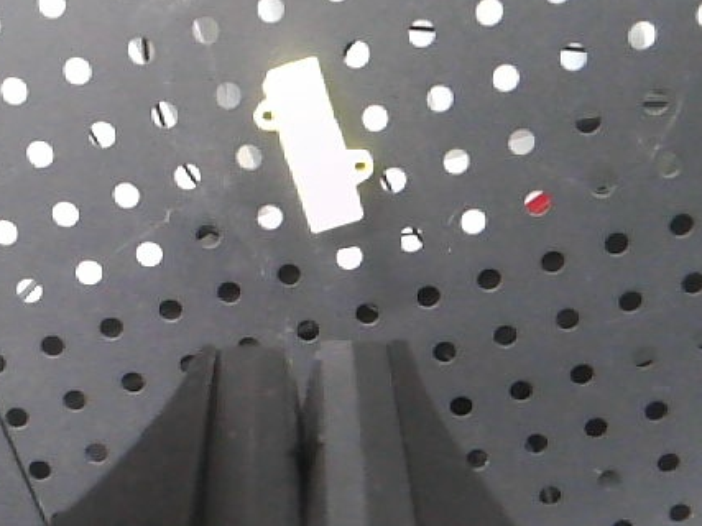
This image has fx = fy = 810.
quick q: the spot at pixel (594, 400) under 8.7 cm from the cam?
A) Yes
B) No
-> B) No
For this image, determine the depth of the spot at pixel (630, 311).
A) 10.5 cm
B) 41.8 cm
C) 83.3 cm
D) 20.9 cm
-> D) 20.9 cm
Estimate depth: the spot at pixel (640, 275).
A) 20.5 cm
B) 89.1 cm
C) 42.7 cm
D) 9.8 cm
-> A) 20.5 cm
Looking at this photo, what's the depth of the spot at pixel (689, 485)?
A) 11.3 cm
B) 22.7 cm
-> B) 22.7 cm
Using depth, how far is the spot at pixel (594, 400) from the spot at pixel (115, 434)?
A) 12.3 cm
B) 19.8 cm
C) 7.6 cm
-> A) 12.3 cm
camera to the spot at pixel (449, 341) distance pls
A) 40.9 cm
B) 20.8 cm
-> B) 20.8 cm
